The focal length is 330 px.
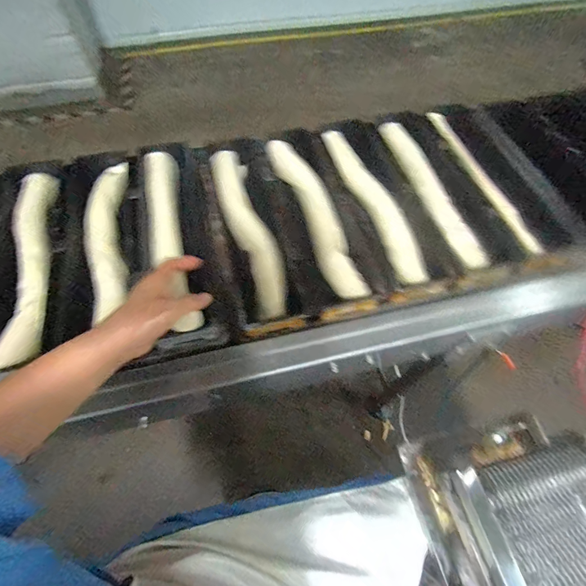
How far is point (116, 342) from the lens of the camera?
13.63 inches

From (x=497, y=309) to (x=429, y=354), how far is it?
0.456 feet

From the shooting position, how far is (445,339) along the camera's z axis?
57.6 centimetres

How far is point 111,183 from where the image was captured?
0.594 m

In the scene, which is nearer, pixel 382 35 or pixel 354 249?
pixel 354 249

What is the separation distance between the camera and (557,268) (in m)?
0.528

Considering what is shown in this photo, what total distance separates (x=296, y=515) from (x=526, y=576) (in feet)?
0.972

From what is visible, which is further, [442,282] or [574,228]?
[574,228]

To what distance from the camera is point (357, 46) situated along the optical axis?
6.781 ft

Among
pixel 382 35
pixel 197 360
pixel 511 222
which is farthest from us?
pixel 382 35

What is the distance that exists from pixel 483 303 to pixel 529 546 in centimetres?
32.5

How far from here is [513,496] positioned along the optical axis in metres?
0.455

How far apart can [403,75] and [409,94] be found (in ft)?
0.404

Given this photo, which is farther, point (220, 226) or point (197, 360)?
point (220, 226)

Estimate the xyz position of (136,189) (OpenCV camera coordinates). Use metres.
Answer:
(-0.279, -0.186, 0.599)

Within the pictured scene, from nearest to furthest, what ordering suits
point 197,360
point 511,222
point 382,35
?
1. point 197,360
2. point 511,222
3. point 382,35

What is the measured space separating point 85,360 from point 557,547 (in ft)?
2.011

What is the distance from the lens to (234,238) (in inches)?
21.63

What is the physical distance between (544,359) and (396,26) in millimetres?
2222

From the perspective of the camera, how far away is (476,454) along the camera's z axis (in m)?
0.604

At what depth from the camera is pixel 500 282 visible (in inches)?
20.58

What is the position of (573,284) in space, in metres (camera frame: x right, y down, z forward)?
(0.455, -0.013, 0.542)

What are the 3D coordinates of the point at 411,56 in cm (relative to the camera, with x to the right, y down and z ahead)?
(75.0, -149.9, 212.3)
